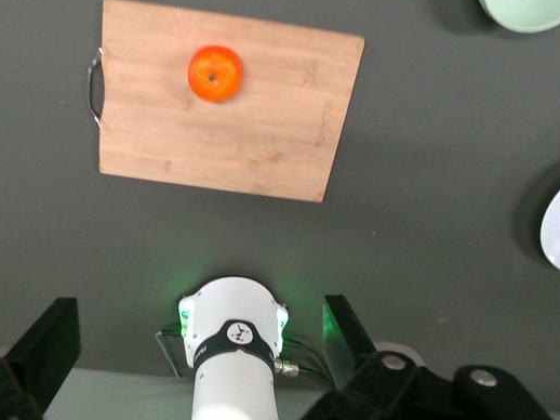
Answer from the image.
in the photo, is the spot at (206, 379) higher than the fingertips No.
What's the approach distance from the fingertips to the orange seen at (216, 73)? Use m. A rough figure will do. Looking down the gripper's axis, the fingertips are behind the orange seen at (216, 73) by 0.34 m.
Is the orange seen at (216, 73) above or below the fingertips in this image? The orange seen at (216, 73) appears above the fingertips in the image.
